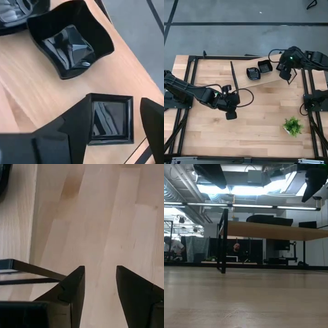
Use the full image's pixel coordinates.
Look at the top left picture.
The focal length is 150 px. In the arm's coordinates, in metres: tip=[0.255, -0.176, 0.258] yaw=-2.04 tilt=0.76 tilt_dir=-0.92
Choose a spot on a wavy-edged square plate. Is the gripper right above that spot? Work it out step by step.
Wavy-edged square plate: at (70, 43)
Where the gripper would land: (79, 117)
Gap right in the picture ≈ -0.024 m
Gap up in the picture ≈ 0.096 m
Picture right, in the arm's axes = (cos(yaw), sin(yaw)) = (cos(-2.04), sin(-2.04)) = (-0.452, -0.892)
Picture up, in the arm's axes = (-sin(yaw), cos(yaw)) = (0.892, -0.452)
Move = gap right × picture right + gap up × picture up = -0.024 × (-0.452, -0.892) + 0.096 × (0.892, -0.452) = (0.096, -0.022) m
Target = tip + move = (0.255, -0.176) + (0.096, -0.022) = (0.351, -0.198) m
Length of the move = √(0.096² + (-0.022)²) = 0.098 m
Lined up (within 0.02 m)? 0.098 ≥ 0.02, so no
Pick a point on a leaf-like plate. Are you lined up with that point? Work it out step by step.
Leaf-like plate: at (0, 11)
Where the gripper would land: (79, 117)
Gap right in the picture ≈ -0.109 m
Gap up in the picture ≈ 0.114 m
Picture right, in the arm's axes = (cos(yaw), sin(yaw)) = (cos(-2.04), sin(-2.04)) = (-0.452, -0.892)
Picture up, in the arm's axes = (-sin(yaw), cos(yaw)) = (0.892, -0.452)
Move = gap right × picture right + gap up × picture up = -0.109 × (-0.452, -0.892) + 0.114 × (0.892, -0.452) = (0.151, 0.046) m
Target = tip + move = (0.255, -0.176) + (0.151, 0.046) = (0.406, -0.130) m
Length of the move = √(0.151² + 0.046²) = 0.158 m
Lined up (within 0.02 m)? 0.158 ≥ 0.02, so no
